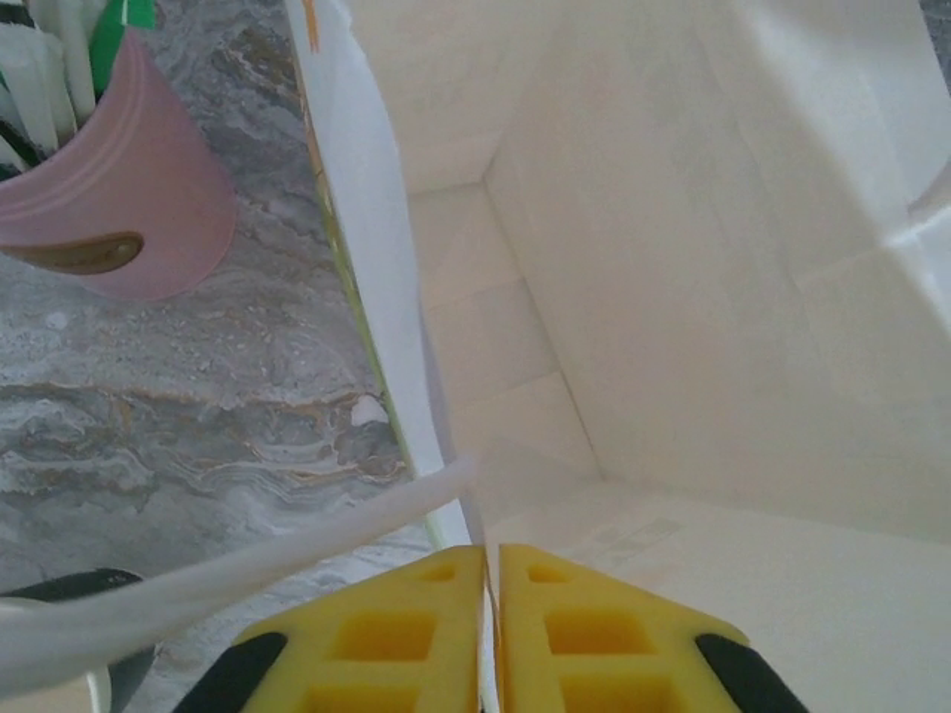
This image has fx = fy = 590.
The sideways correction needed to align the end effector with the pink cup is 14.7 centimeters left.
Per the wrist feed, pointing the jaws at the pink cup needs a move up.
The along-axis distance from the fingertips to the pink cup works out to 16.8 centimeters.
